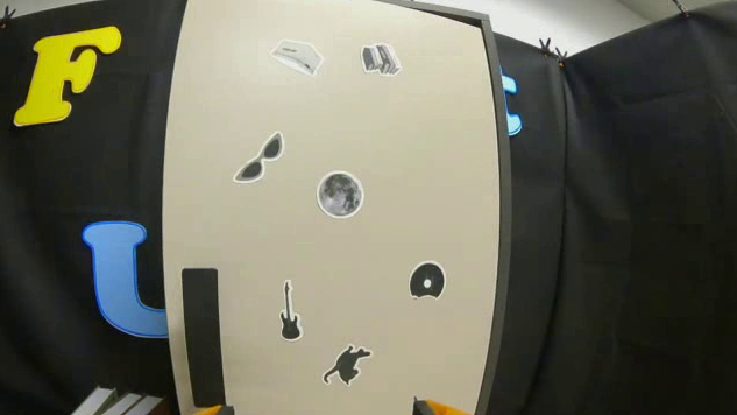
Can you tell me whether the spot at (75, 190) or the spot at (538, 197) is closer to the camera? Looks like the spot at (75, 190).
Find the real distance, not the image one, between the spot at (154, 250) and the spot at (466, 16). Close to 0.742 m.
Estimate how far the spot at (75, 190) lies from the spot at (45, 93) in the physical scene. Estimated: 0.295 m.
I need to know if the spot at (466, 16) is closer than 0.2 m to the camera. no
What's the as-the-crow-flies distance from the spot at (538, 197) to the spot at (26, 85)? Approximately 1.435 m.
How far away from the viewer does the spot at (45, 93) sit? Roughly 0.607 m.
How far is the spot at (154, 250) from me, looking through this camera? That's 0.705 m.
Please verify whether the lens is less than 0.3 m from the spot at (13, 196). no
